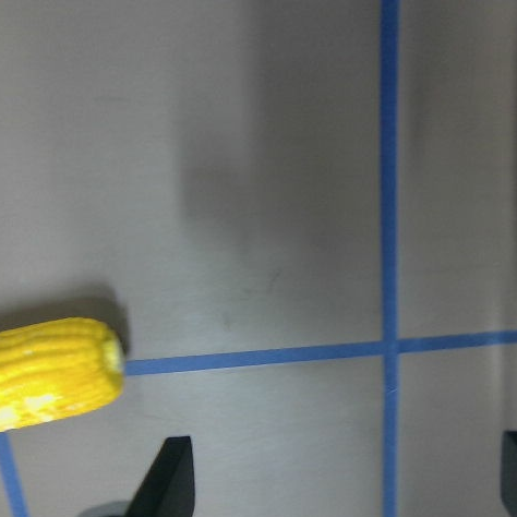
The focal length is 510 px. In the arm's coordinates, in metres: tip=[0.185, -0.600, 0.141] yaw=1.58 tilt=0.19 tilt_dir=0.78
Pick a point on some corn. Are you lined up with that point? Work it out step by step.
Corn: pixel (47, 371)
Where the gripper would land: (293, 301)
Error right in the image ≈ -0.131 m
Error up in the image ≈ -0.019 m
Image right, in the arm's axes = (cos(yaw), sin(yaw)) = (cos(1.58), sin(1.58)) = (-0.009, 1.000)
Image up, in the arm's axes = (-sin(yaw), cos(yaw)) = (-1.000, -0.009)
Move = error right × image right + error up × image up = -0.131 × (-0.009, 1.000) + (-0.019) × (-1.000, -0.009) = (0.020, -0.131) m
Goal = tip + move = (0.185, -0.600) + (0.020, -0.131) = (0.205, -0.731) m
Length of the move = √(0.020² + (-0.131)²) = 0.133 m
Lined up (within 0.02 m)? 0.133 ≥ 0.02, so no
